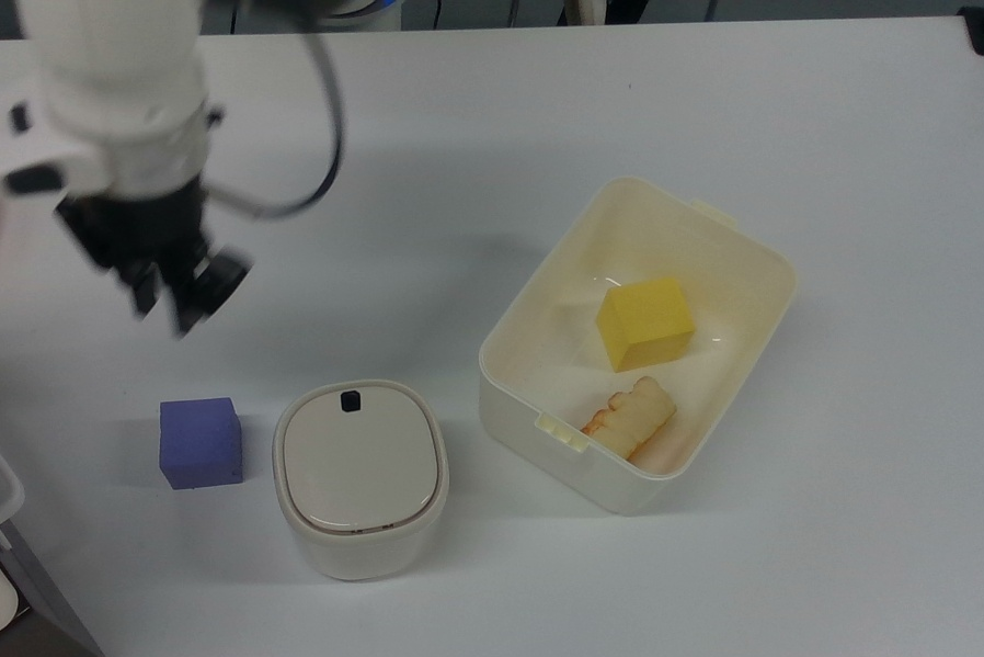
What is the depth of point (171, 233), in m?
0.59
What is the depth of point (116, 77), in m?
0.47
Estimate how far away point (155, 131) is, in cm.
51.1
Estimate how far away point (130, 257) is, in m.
0.66
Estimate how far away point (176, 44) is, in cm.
47.7
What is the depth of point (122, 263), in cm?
66.2
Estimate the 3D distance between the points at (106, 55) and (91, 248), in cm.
23.5
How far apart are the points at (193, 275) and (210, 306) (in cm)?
3.2
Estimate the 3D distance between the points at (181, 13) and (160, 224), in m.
0.15
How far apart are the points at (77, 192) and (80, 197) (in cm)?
0.8
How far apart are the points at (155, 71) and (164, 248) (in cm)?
16.5
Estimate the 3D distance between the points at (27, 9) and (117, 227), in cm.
15.5
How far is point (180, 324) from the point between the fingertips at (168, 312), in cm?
2.4
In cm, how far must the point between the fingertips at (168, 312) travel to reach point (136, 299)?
2.7
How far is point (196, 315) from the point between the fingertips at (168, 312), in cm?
3.5
